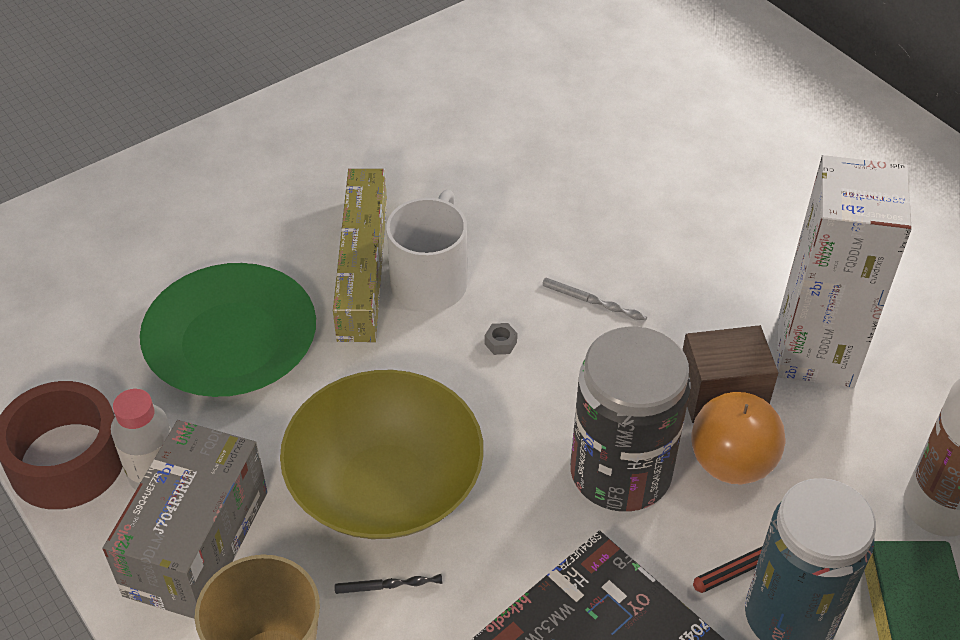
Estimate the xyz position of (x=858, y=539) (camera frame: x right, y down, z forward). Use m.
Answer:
(0.258, 0.150, 0.901)

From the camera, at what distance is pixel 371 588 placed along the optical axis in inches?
40.55

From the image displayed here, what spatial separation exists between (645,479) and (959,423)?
239mm

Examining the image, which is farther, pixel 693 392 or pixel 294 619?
pixel 693 392

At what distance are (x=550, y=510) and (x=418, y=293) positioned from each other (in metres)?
0.245

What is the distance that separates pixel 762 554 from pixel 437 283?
396mm

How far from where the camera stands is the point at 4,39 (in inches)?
106.10

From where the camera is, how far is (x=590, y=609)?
99.9 centimetres

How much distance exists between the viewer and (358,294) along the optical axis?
46.31 inches

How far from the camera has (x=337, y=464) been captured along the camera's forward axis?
3.628 feet

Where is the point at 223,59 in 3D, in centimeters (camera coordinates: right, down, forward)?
(-51.6, -52.4, 265.5)

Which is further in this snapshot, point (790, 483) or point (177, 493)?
point (790, 483)

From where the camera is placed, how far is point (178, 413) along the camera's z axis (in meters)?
1.146

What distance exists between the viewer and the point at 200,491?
1.006 meters

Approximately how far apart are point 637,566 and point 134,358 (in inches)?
19.20

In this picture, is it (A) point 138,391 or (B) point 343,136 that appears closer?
(A) point 138,391

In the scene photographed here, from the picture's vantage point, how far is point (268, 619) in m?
0.999
